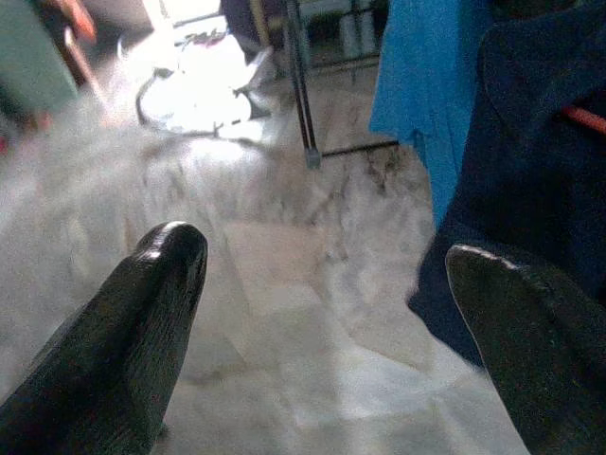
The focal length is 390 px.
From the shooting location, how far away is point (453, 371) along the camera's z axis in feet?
2.463

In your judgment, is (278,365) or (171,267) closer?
(171,267)

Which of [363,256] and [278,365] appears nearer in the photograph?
[278,365]

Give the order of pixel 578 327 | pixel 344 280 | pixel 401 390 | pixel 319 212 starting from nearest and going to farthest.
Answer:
pixel 578 327, pixel 401 390, pixel 344 280, pixel 319 212

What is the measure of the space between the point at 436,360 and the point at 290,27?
3.069ft

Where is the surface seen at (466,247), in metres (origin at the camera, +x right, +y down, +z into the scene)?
(0.038, 0.005, 0.093)

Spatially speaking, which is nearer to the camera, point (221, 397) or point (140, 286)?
point (140, 286)

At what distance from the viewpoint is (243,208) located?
46.25 inches

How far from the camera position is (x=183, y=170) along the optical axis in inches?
54.15

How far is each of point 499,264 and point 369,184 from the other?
109.0 cm

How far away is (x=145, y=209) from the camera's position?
4.098ft

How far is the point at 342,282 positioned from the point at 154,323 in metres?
0.866

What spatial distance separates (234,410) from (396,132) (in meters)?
0.616

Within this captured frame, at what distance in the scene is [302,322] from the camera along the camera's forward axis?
2.843 ft

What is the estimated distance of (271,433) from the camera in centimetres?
72.8

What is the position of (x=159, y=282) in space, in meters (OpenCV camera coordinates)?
(-0.027, 0.010, 0.071)

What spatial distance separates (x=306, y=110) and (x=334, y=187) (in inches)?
9.78

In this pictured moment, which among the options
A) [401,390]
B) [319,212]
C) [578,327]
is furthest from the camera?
[319,212]

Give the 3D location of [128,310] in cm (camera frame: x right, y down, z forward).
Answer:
(-2.9, 1.4, 6.3)

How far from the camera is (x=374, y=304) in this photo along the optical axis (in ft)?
2.842

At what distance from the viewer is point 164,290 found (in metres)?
0.071

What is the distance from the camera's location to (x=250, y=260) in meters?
1.016

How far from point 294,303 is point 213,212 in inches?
17.32
